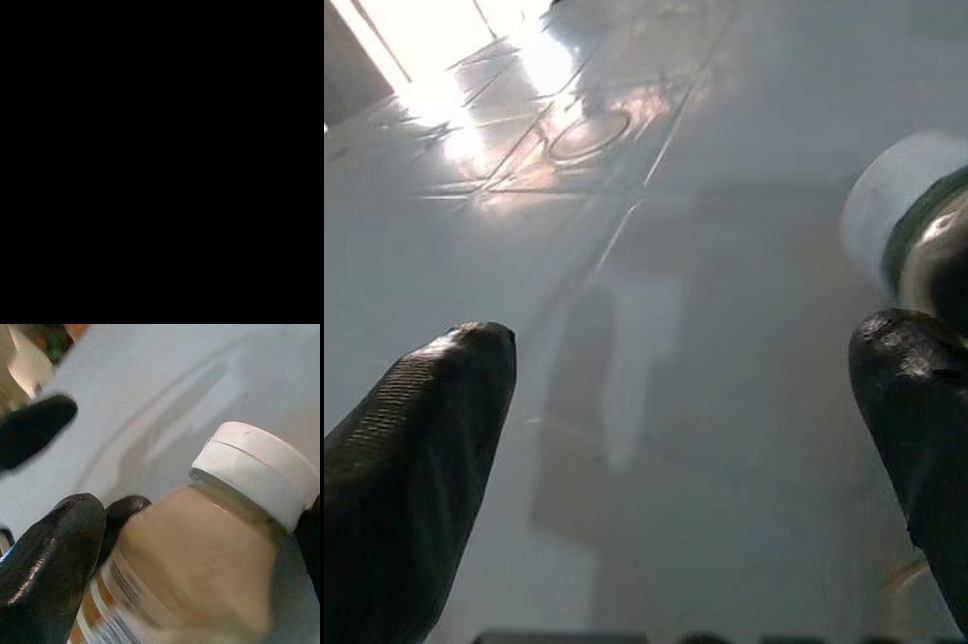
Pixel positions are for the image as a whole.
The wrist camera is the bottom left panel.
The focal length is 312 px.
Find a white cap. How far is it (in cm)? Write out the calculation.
Position in the image: (259, 468)
Opposite edges: (211, 437), (312, 503)
Apparent span = √((312 − 211)² + (503 − 437)²) = 121 px
True span ≈ 3.5 cm
Distance from the camera = focal length × true span ÷ apparent span = 312 × 3.5 ÷ 121 = 9.0 cm
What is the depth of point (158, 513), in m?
0.092
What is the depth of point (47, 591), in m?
0.065
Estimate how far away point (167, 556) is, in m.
0.083
